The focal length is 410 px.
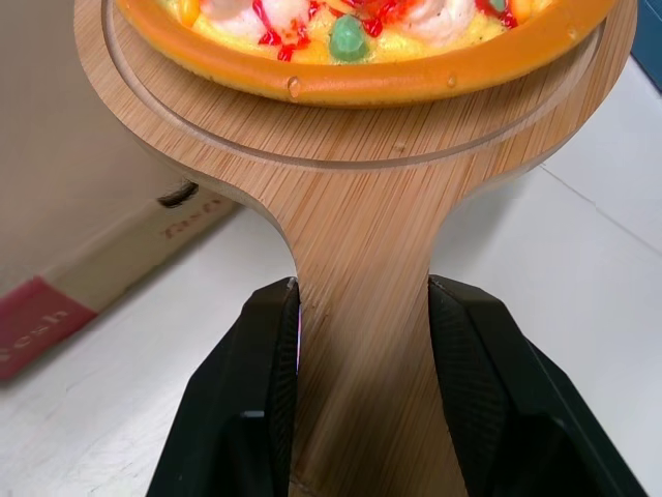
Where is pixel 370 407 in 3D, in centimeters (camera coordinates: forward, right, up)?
(8.6, 0.8, -3.3)

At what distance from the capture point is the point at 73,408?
0.541 ft

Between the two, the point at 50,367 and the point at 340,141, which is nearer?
the point at 340,141

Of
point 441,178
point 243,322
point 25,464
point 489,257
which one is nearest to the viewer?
point 243,322

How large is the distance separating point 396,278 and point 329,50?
68 mm

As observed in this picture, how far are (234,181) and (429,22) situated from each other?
0.072m

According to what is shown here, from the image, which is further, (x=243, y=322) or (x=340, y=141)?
(x=340, y=141)

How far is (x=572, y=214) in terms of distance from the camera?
221 millimetres

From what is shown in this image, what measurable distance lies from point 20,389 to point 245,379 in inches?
6.24

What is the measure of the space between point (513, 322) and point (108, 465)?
0.166 meters

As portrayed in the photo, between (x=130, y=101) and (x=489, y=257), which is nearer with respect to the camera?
(x=130, y=101)

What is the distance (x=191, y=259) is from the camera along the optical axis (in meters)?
0.192

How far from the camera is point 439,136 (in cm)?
11.0

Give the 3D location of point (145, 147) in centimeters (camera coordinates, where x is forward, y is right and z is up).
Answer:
(12.3, -5.7, 3.2)

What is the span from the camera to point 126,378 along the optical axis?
0.561ft

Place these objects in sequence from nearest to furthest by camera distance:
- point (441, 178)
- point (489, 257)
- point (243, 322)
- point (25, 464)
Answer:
point (243, 322), point (441, 178), point (25, 464), point (489, 257)

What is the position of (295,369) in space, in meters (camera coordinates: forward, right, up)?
(0.085, -0.008, -0.025)

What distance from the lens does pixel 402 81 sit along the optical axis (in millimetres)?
98

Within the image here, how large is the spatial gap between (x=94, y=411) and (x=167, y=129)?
0.122 m

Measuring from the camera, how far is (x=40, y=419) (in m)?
0.162

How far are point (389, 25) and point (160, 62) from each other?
0.233 feet

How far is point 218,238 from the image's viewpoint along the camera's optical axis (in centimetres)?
19.8

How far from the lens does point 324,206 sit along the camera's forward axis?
0.342ft
